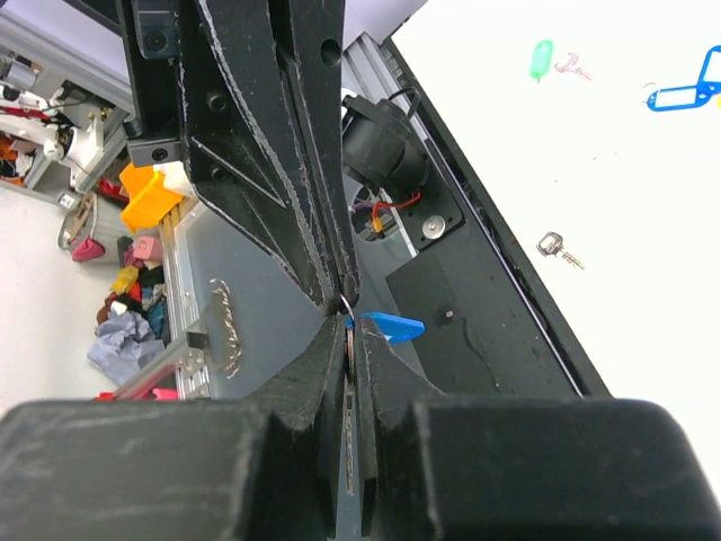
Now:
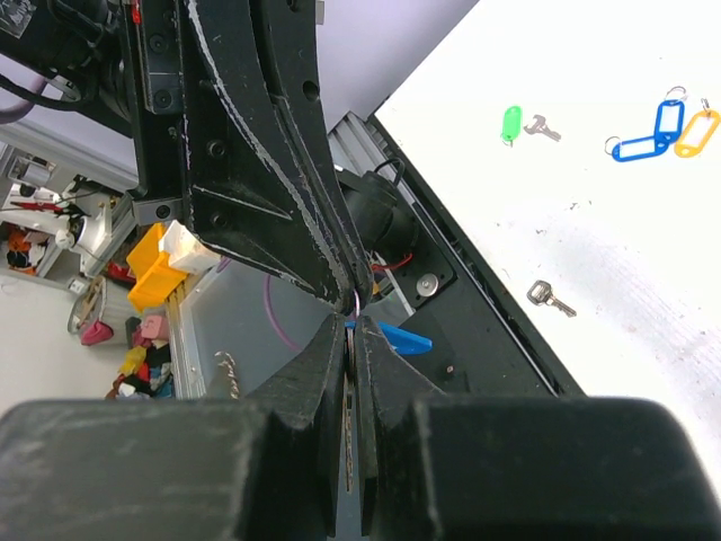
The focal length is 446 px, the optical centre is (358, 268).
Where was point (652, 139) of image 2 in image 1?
[694, 88]
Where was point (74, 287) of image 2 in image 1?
[65, 202]
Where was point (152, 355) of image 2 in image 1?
[144, 276]
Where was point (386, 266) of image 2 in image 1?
[392, 204]
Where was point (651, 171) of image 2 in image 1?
[688, 125]
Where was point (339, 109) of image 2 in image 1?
[353, 30]
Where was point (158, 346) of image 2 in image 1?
[150, 267]
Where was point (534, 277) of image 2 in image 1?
[546, 228]
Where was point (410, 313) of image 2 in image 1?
[413, 255]
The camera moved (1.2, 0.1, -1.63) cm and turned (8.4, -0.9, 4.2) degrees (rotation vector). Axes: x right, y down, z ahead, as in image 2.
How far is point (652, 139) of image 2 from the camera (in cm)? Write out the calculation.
In image 1: (694, 88)
Lens distortion: small
With the camera's turn undone = (694, 88) rotated by (-8.4, 0.9, -4.2) degrees = (677, 136)
Disparity in x = 677 - 652 = 25 px
Pixels from centre = 677 - 358 = 319 px
Depth = (focal length · move right - pixels from centre · move ahead) / disparity = (446 · 1.2 - 319 · (-1.63)) / 25 = (535.2 - (-519.97)) / 25 = 1055.17 / 25 = 42.2 cm
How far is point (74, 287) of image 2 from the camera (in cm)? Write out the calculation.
In image 1: (65, 202)
Lens distortion: small
With the camera's turn undone = (65, 202) rotated by (-8.4, 0.9, -4.2) degrees = (75, 289)
Disparity in y = 289 - 287 = 2 px, too small to triangulate
Depth ≈ 266.3 cm
